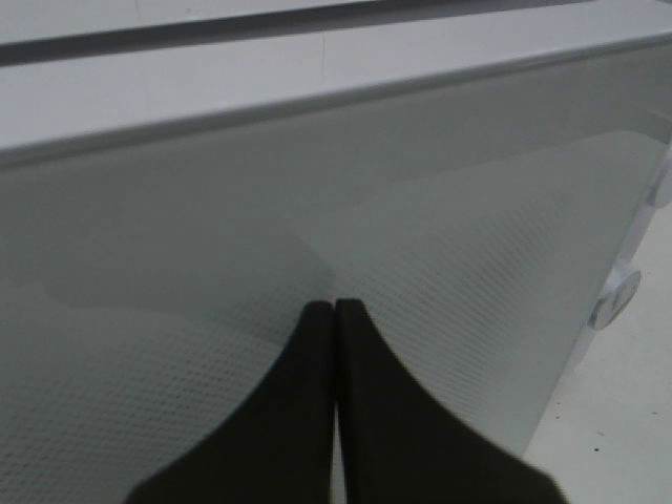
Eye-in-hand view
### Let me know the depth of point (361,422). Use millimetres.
72 mm.

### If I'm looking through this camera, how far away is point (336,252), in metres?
0.118 m.

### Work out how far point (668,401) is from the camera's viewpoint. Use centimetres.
33.8 cm.

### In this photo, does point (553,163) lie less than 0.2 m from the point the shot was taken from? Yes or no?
Yes.

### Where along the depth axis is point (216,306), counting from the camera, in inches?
4.2 in.

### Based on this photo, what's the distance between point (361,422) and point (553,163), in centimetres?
10.5 cm.

